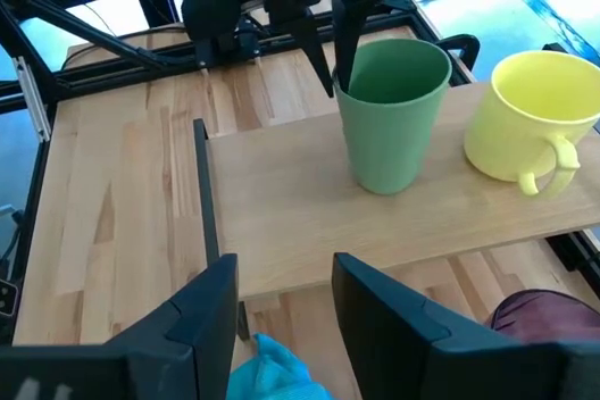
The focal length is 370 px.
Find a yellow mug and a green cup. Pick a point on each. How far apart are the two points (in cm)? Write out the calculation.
Yellow mug: pixel (547, 100), depth ≈ 33.5 cm
Green cup: pixel (385, 64), depth ≈ 31.2 cm
Gap in the image plane ≈ 15.9 cm
Depth gap = 33.5 − 31.2 = 2.3 cm
Straight-line distance = √(gap in the image plane² + depth gap²) = √(15.9² + 2.3²) = 16.1 cm
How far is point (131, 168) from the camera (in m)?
0.630
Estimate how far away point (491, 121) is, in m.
0.322
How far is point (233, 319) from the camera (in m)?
0.093
